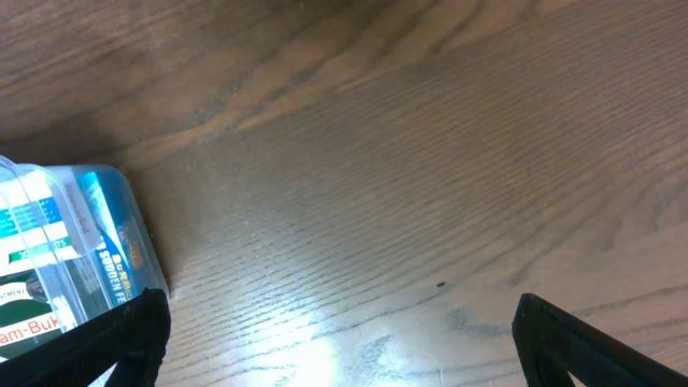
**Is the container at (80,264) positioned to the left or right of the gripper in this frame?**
Left, no doubt.

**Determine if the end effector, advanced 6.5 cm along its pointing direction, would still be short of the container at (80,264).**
yes

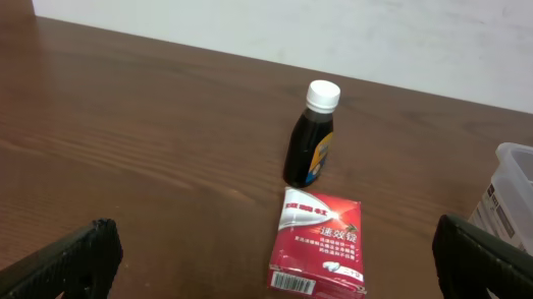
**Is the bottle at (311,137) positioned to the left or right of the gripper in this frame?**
Right, no doubt.

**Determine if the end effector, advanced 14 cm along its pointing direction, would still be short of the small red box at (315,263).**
no

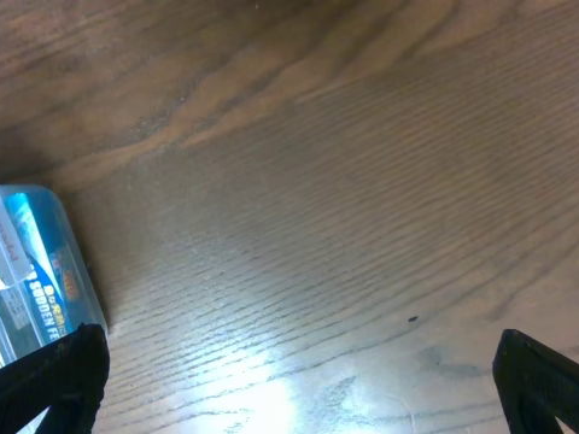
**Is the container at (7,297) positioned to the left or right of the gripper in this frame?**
Left, no doubt.

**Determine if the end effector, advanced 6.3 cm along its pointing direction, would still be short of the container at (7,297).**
yes

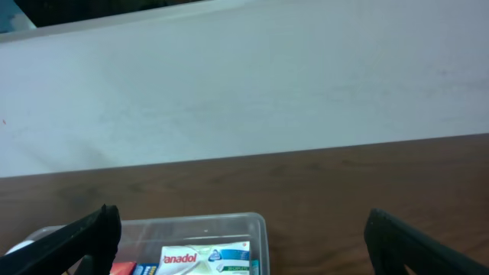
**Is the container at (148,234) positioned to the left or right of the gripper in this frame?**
Left, no doubt.

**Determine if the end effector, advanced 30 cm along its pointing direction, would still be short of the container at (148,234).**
no

